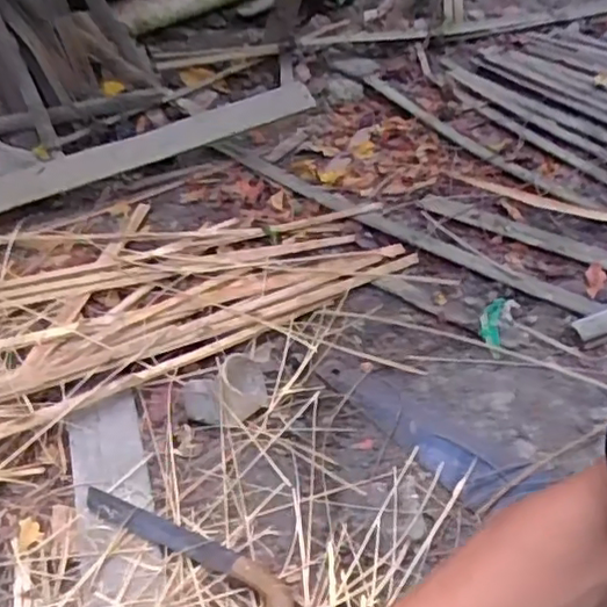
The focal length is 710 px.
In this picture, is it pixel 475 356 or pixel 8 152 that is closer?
pixel 475 356

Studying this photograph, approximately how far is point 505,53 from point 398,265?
881 millimetres

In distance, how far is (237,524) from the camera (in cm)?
85.7

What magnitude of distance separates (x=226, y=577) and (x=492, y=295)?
591mm

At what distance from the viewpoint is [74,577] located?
81.7cm

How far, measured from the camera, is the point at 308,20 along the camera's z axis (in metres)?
1.78

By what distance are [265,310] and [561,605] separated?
2.437 ft

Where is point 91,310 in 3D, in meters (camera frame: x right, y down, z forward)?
(-0.336, 0.012, 1.139)

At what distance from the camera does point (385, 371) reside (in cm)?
101.7

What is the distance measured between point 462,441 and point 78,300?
0.65 meters

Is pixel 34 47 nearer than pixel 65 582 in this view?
No

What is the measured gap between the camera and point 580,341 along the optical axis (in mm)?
1001

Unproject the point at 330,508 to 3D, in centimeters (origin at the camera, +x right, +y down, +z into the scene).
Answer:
(3.2, 24.8, 84.6)

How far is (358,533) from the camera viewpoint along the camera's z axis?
81.2 cm

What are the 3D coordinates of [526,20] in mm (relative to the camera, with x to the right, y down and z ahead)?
(588, -744, 1891)

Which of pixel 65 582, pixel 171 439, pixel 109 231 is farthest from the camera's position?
pixel 109 231

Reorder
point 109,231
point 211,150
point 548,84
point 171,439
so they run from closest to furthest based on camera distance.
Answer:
point 171,439, point 109,231, point 211,150, point 548,84

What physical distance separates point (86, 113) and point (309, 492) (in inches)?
38.43

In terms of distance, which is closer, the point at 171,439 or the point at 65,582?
the point at 65,582

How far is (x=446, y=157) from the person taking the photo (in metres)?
1.44

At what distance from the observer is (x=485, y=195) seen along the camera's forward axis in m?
1.30

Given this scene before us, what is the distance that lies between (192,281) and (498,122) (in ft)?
2.50

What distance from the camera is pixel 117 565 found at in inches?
32.23
